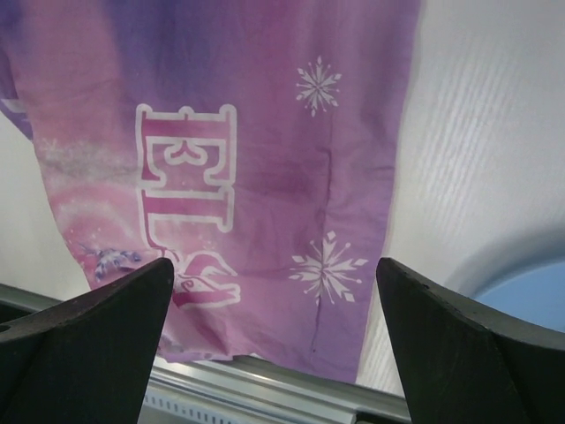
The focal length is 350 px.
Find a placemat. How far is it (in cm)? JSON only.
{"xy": [265, 132], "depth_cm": 25.3}
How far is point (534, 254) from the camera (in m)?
0.252
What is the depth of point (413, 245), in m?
0.272
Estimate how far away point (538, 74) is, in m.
0.201
